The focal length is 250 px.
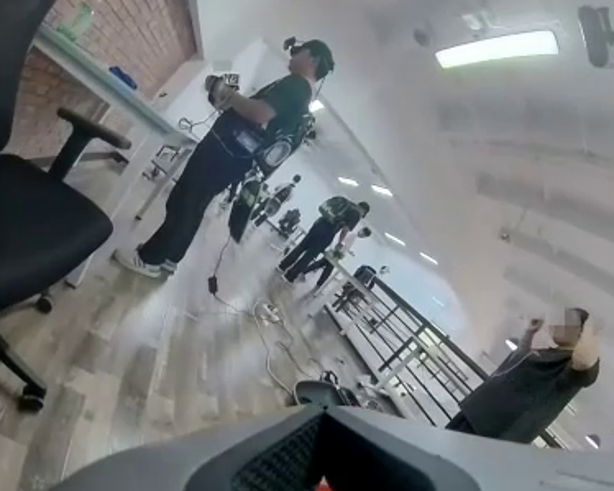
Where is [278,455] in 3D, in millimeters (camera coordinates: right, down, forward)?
(-10, 67, 63)

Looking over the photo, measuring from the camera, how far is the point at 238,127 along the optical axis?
1.202m

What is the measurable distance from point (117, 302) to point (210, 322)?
57.9cm

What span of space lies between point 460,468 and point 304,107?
143.2 cm

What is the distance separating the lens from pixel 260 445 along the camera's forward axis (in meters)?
0.061

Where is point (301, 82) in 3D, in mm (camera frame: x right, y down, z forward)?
(-36, -853, 1216)

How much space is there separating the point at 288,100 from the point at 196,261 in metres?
1.429

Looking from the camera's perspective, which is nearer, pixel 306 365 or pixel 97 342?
pixel 97 342

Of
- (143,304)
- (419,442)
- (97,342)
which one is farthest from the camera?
(143,304)

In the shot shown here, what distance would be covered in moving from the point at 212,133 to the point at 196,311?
3.290 feet

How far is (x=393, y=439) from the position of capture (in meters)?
0.063

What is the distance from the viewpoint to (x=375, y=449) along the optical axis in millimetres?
61

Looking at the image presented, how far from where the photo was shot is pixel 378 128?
10.674ft

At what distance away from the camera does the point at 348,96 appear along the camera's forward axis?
300.2 centimetres

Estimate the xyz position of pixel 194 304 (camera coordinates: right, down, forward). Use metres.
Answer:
(-0.706, 0.353, 1.450)

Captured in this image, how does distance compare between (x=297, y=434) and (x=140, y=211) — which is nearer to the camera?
(x=297, y=434)

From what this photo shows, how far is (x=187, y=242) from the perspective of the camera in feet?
4.665

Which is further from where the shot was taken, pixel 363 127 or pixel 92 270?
pixel 363 127

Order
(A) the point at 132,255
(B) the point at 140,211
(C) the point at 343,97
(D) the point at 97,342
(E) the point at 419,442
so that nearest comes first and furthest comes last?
(E) the point at 419,442 → (D) the point at 97,342 → (A) the point at 132,255 → (B) the point at 140,211 → (C) the point at 343,97

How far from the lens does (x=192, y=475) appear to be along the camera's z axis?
0.147ft

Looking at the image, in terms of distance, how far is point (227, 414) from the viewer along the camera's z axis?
885 mm

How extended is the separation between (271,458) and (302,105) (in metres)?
1.412
